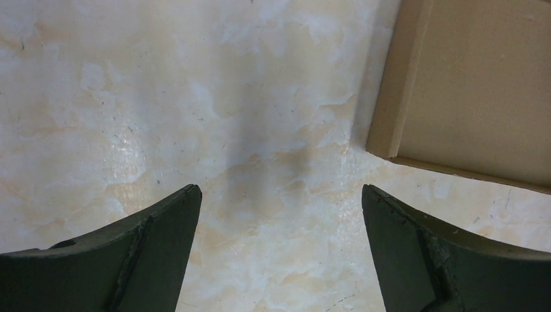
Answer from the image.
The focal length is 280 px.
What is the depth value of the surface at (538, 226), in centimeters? 22.7 cm
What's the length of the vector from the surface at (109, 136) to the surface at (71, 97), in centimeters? 3.1 cm
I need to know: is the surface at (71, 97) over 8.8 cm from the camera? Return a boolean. true
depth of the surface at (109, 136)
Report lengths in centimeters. 17.7 cm
